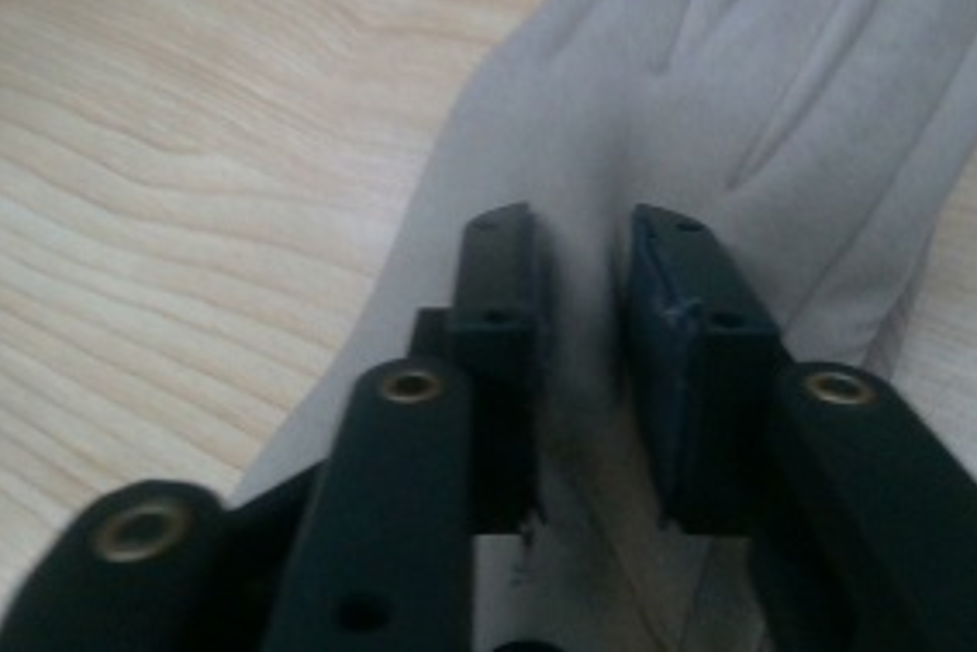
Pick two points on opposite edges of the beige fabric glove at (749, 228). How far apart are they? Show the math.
Physical size ≈ 7.0 cm
Edge pixels: (476, 75), (898, 312)
Apparent size = √((898 - 476)² + (312 - 75)²) = 484 px
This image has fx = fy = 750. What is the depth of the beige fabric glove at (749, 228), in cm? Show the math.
Depth = focal length × physical size / apparent size = 750 × 7.0 / 484 = 10.8 cm
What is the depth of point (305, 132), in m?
0.174
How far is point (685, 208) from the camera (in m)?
0.099
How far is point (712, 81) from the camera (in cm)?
10.3
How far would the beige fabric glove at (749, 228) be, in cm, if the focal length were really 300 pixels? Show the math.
Depth = focal length × physical size / apparent size = 300 × 7.0 / 484 = 4.3 cm
